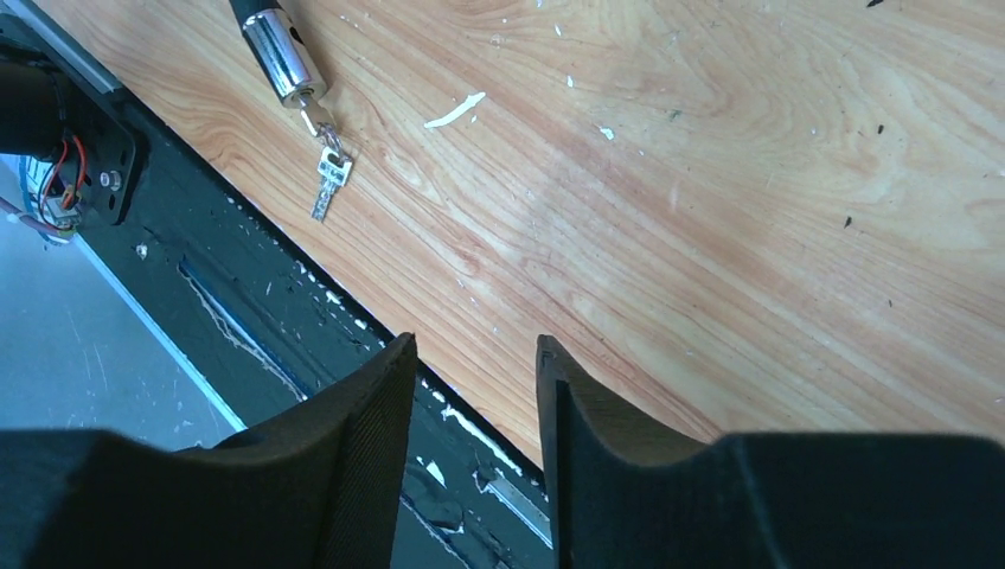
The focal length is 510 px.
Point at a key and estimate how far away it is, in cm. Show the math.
Pixel: (337, 162)
Edge pixels: (320, 219), (339, 152)
Span in pixels = sqrt((339 - 320)^2 + (219 - 152)^2) = 70 px
Actual span ≈ 3.8 cm
Distance = focal length * actual span / span in pixels = 510 * 3.8 / 70 = 27.7 cm
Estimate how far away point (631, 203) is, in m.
0.198
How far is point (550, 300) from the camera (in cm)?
21.9
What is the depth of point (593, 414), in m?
0.088
